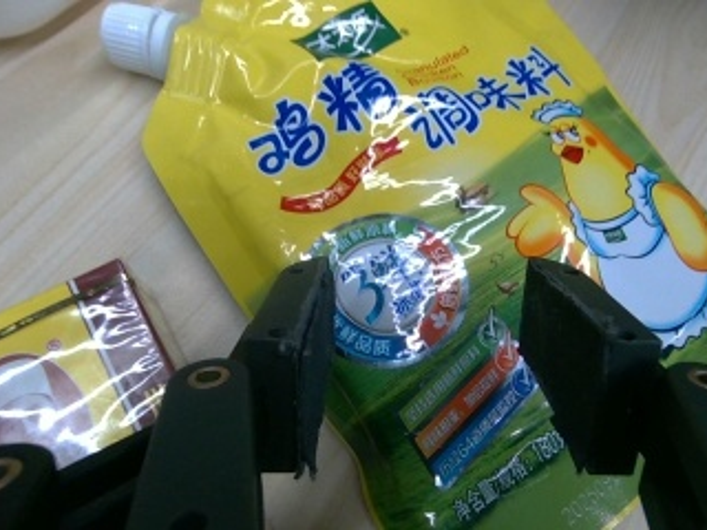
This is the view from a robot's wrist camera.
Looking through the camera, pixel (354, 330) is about 12.0 centimeters away.
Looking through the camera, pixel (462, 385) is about 11.3 centimeters away.
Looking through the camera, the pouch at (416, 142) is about 14.0 centimeters away.
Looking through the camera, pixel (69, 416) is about 10.2 centimeters away.
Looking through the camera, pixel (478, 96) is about 14.6 centimeters away.
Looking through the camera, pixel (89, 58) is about 16.6 centimeters away.
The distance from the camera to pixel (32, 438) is 10.0 centimeters.
